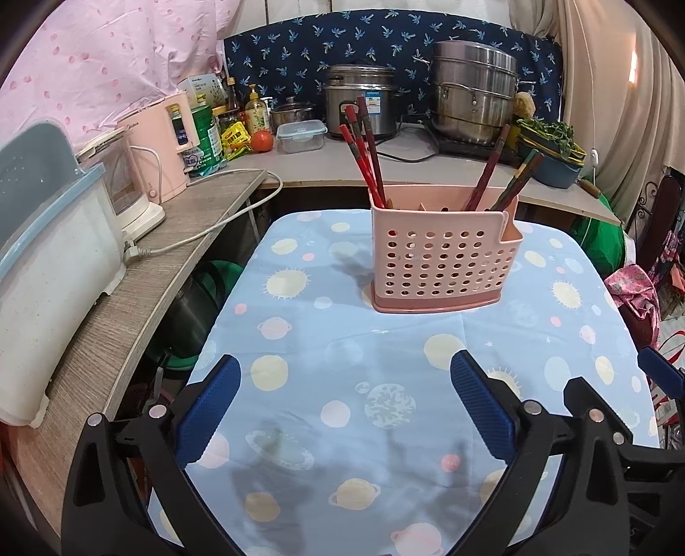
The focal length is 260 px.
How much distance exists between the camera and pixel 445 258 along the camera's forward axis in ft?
0.90

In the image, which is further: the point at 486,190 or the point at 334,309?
the point at 334,309

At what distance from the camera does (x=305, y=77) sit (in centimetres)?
86.0

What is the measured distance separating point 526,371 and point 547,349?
54 millimetres

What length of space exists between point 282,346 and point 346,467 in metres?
0.16

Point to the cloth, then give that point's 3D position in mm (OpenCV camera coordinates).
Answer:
(326,342), at (-21, 78, 308)

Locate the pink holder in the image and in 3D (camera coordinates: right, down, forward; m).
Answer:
(443, 252), at (0.107, -0.026, 0.265)

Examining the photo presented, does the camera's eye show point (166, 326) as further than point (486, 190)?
Yes

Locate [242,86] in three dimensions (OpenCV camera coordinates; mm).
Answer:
(-450, -853, 882)

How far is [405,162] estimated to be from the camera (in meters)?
0.63

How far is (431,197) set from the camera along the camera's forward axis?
0.29m

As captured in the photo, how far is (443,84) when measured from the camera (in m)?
0.56

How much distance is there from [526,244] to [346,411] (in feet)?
1.44

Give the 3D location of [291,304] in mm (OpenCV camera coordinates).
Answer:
(-71, 37, 355)

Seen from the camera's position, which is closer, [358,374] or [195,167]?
[358,374]

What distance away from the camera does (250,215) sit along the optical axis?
0.62 meters

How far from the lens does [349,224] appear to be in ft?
1.60

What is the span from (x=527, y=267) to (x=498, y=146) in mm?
231

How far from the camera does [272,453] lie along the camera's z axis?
21.3 cm
